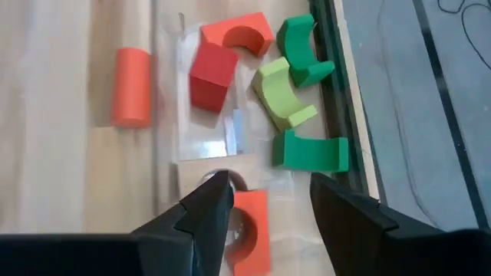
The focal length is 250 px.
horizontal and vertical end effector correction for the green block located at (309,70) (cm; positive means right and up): (4.6, 3.5)
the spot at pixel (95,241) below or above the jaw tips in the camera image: below
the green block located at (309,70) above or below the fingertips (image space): above
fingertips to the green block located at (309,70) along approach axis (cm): 14.5
